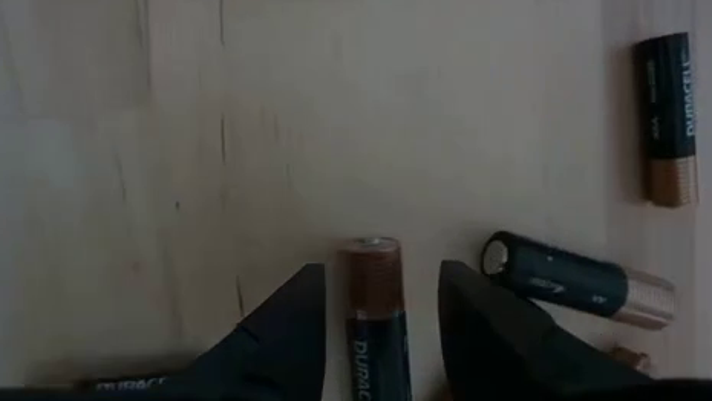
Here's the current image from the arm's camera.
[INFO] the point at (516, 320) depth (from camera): 3.0 in.
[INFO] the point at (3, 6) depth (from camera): 3.7 in.
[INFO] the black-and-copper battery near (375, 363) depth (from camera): 4.4 in.
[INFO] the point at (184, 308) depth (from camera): 4.4 in.
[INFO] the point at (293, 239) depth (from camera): 4.5 in.
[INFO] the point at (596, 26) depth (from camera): 5.1 in.
